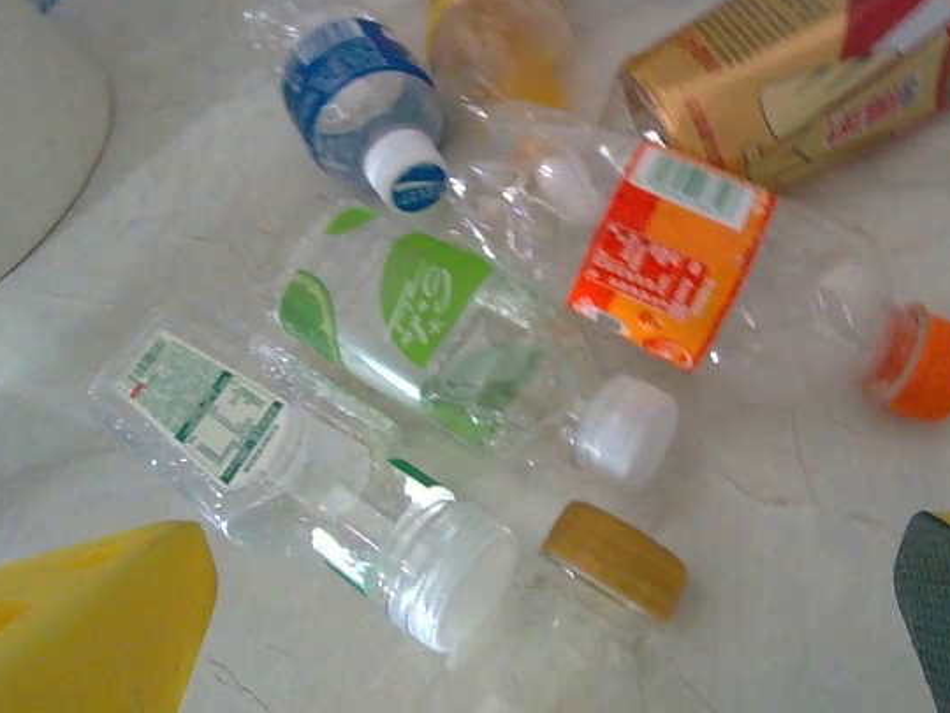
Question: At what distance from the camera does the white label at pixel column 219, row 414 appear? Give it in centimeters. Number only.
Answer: 22.7

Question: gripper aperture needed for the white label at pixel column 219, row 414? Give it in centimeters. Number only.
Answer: 2.8

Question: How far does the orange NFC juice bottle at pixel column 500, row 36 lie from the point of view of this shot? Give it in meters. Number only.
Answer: 0.278

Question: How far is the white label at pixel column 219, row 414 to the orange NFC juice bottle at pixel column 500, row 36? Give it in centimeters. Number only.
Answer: 17.7

